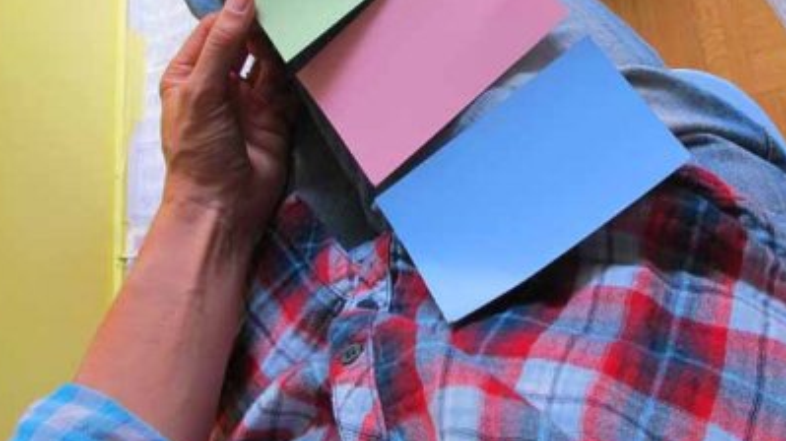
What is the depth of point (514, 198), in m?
0.568
